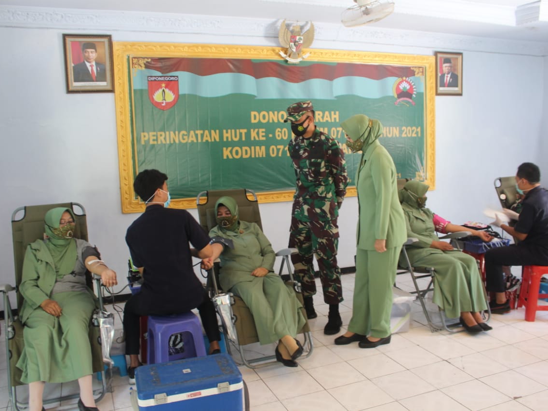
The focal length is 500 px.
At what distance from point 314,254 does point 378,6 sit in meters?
2.01

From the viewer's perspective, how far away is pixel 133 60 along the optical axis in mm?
4437

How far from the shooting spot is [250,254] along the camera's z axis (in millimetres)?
3518

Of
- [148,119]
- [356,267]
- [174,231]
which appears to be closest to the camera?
[174,231]

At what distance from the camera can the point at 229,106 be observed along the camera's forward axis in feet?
15.7

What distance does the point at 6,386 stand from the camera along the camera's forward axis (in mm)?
3102

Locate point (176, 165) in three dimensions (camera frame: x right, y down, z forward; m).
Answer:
(-0.90, -0.37, 4.65)

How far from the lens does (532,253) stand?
3.76 metres

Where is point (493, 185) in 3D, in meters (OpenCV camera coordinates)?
(2.67, -0.24, 6.06)

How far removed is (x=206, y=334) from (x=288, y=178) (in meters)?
2.19

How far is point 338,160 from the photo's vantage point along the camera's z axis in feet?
12.1

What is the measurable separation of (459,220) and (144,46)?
13.1ft

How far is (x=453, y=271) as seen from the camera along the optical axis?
3.58 m

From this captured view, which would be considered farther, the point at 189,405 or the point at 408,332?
the point at 408,332

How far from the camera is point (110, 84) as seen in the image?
4.39 metres

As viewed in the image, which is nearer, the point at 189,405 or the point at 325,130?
the point at 189,405

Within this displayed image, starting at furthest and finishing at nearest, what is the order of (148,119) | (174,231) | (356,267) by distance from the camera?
(148,119) > (356,267) > (174,231)

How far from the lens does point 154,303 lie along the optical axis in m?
2.85

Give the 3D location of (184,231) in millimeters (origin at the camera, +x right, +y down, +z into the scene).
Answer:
(-504, 147, 2858)

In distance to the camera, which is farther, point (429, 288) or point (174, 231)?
point (429, 288)

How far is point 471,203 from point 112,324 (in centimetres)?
454

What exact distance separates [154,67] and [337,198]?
2.07 metres

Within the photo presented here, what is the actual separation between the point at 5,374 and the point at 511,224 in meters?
4.22
